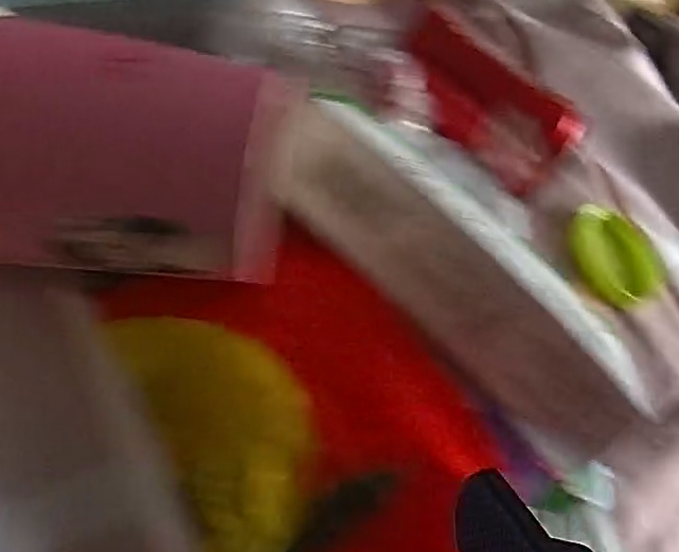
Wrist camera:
The image puts the red wrapper at x=356, y=510 at a depth of 15.9 cm.
The image puts the point at x=498, y=456 at a depth of 17.7 cm.
The image puts the point at x=23, y=78 at a depth of 12.7 cm.
